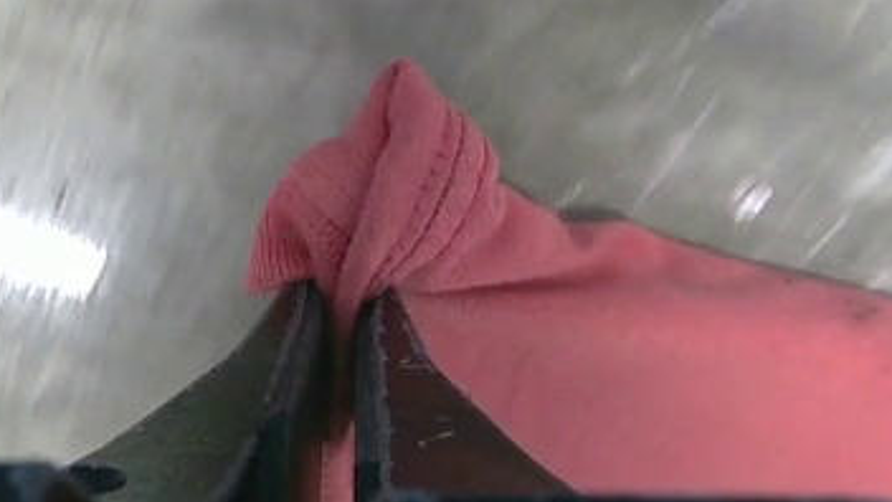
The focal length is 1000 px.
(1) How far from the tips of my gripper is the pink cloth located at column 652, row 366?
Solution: My estimate: 6.5 cm.
